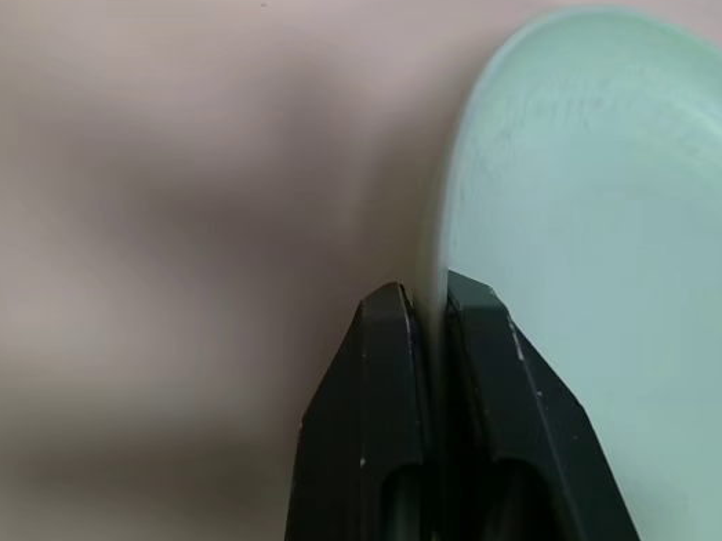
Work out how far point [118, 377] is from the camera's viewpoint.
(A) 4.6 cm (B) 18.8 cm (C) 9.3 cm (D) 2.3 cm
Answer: (C) 9.3 cm
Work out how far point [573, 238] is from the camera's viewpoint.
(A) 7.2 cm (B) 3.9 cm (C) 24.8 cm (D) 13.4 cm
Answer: (D) 13.4 cm
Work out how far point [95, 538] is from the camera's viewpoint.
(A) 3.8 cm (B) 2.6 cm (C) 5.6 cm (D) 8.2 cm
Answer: (D) 8.2 cm
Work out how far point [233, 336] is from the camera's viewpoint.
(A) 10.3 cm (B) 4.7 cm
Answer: (A) 10.3 cm
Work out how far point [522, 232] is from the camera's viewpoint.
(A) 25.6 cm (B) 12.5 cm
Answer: (B) 12.5 cm
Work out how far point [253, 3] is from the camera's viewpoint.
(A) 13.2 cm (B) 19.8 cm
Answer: (A) 13.2 cm
